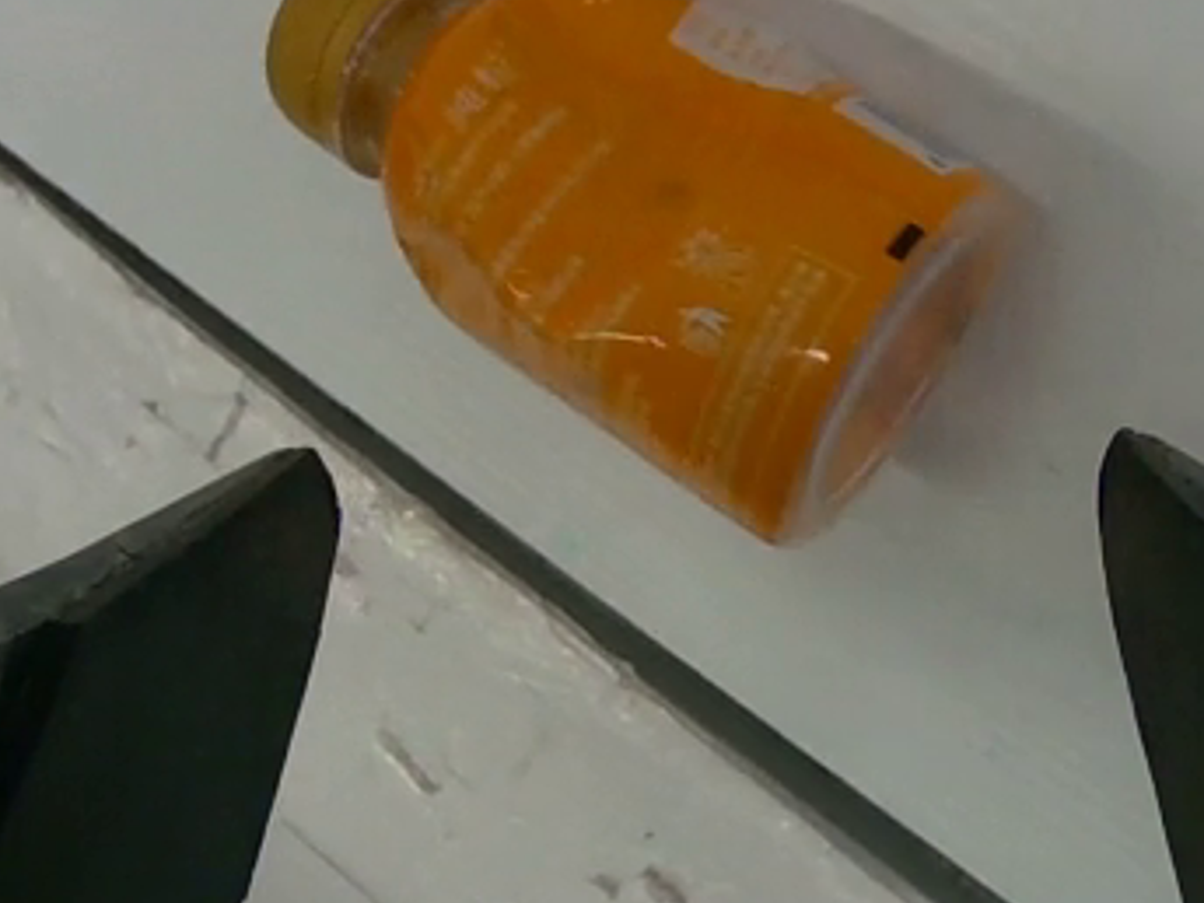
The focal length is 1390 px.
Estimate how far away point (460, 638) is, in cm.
27.8
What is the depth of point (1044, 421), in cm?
22.9
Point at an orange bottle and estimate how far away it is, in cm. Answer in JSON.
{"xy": [635, 190], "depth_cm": 19.5}
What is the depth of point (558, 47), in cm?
20.7
